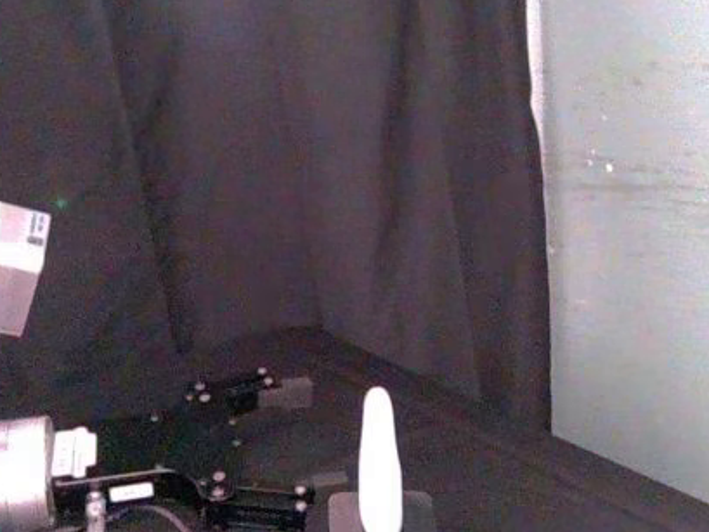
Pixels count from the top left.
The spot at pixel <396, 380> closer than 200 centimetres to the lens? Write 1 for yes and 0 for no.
1
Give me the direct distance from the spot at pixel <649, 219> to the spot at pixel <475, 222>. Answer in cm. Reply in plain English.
roughly 20.5 centimetres
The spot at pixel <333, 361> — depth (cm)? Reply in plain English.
The camera is 71.6 centimetres from the spot at pixel <333, 361>.
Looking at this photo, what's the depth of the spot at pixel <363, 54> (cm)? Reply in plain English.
Its depth is about 76.4 centimetres.
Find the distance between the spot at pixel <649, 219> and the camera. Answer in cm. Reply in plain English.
I'd estimate 77.7 centimetres.
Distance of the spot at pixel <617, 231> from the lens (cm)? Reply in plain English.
I'd say 81.6 centimetres.
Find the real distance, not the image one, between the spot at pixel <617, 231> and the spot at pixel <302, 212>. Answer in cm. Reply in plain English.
roughly 37.4 centimetres
